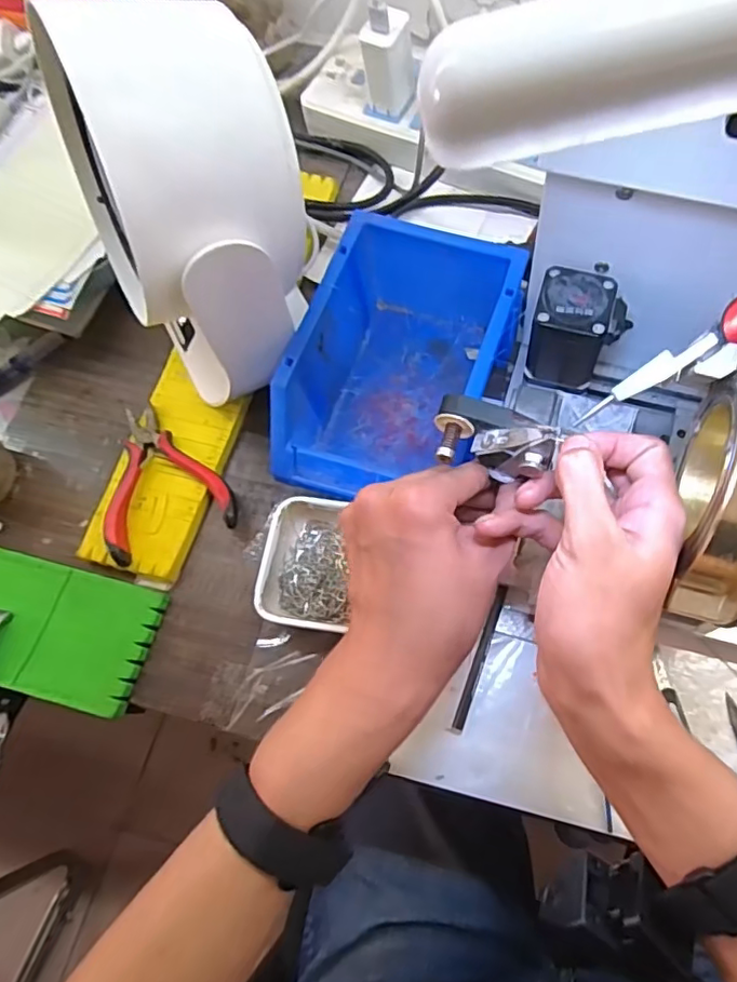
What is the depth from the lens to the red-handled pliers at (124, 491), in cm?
41.5
